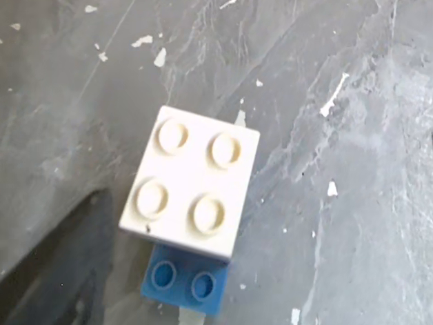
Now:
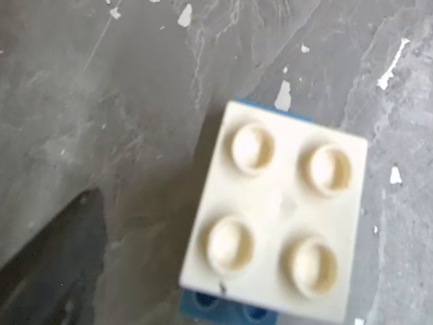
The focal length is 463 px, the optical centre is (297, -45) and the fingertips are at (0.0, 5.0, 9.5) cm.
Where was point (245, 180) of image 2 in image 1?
[168, 157]
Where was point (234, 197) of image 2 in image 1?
[159, 168]
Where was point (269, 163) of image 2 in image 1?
[184, 146]
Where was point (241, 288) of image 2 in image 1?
[161, 229]
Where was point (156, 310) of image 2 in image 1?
[126, 299]
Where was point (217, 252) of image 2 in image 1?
[145, 204]
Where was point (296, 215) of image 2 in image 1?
[202, 181]
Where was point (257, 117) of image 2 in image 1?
[183, 117]
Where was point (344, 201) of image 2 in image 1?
[235, 171]
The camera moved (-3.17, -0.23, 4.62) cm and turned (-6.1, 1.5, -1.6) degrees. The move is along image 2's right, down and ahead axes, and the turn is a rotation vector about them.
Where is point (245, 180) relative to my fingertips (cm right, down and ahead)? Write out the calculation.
Same point in image 1: (168, 157)
Lens distortion: small
Without the rotation = (168, 157) rotated by (6.1, -1.5, 1.6) degrees = (155, 98)
Disparity in x = 155 - 245 = -90 px
Pixels from centre = 155 - 297 = -142 px
Depth = (focal length × move right - pixels from centre × move ahead) / disparity = (463 × (-3.17) - (-142) × 4.62) / (-90) = (-1467.71 - (-656.04)) / (-90) = -811.67 / (-90) = 9.0 cm
Right of the camera ≈ -1.0 cm
Down from the camera ≈ 4.1 cm
Offset = (right, down, depth) - fingertips = (-1.0, 4.1, 9.0) - (0.0, 5.0, 9.5) = (-1.0, -0.9, -0.5) cm
Is that point where the fingertips would close? maybe
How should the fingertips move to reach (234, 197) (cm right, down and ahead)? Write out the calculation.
Same point in image 1: (159, 168)
Lens distortion: small
Without the rotation = (159, 168) rotated by (6.1, -1.5, 1.6) degrees = (147, 108)
Disparity in y = 108 - 197 = -89 px
Pixels from centre = 108 - (-45) = 153 px
Depth = (focal length × move down - pixels from centre × move ahead) / disparity = (463 × (-0.23) - 153 × 4.62) / (-89) = (-106.49 - 706.86) / (-89) = -813.35 / (-89) = 9.1 cm
Right of the camera ≈ -1.3 cm
Down from the camera ≈ 4.5 cm
Offset = (right, down, depth) - fingertips = (-1.3, 4.5, 9.1) - (0.0, 5.0, 9.5) = (-1.3, -0.5, -0.4) cm
Is that point where the fingertips would close? yes
